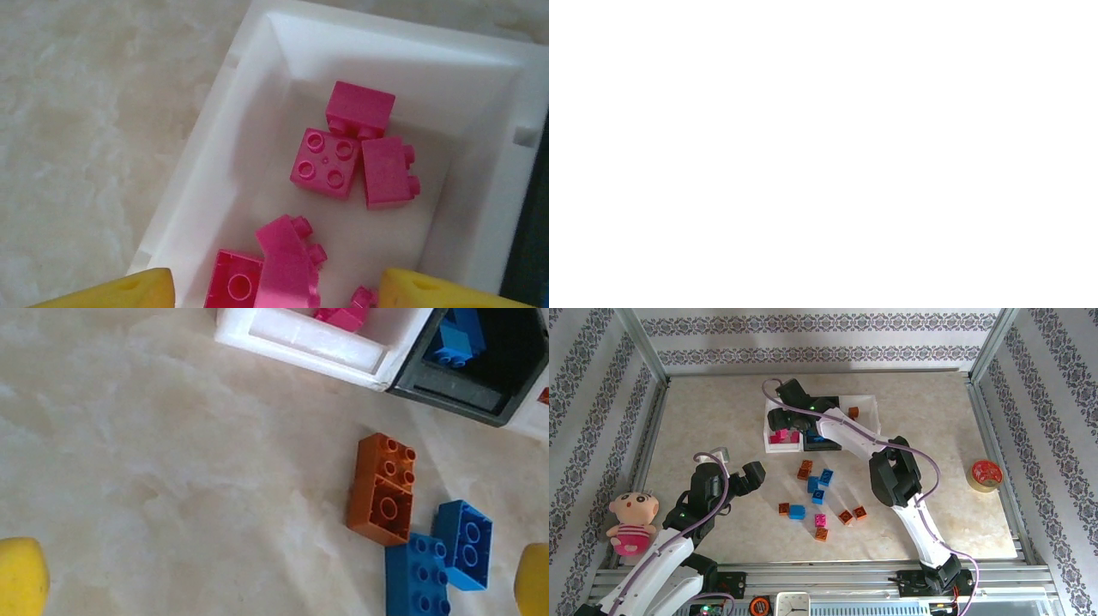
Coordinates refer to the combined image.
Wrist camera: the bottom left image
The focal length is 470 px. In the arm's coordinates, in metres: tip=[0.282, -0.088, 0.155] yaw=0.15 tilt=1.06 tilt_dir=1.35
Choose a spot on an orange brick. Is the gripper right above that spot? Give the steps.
Orange brick: at (384, 483)
Going straight down, the gripper lands at: (99, 605)
Error right in the picture ≈ 0.147 m
Error up in the picture ≈ 0.073 m
Picture right, in the arm's axes = (cos(yaw), sin(yaw)) = (cos(0.15), sin(0.15)) = (0.989, 0.149)
Picture up, in the arm's axes = (-sin(yaw), cos(yaw)) = (-0.149, 0.989)
Move = error right · picture right + error up · picture up = 0.147 · (0.989, 0.149) + 0.073 · (-0.149, 0.989) = (0.135, 0.094) m
Target = tip + move = (0.282, -0.088) + (0.135, 0.094) = (0.417, 0.006) m
Length of the move = √(0.135² + 0.094²) = 0.165 m
Lined up (within 0.02 m)? 0.165 ≥ 0.02, so no
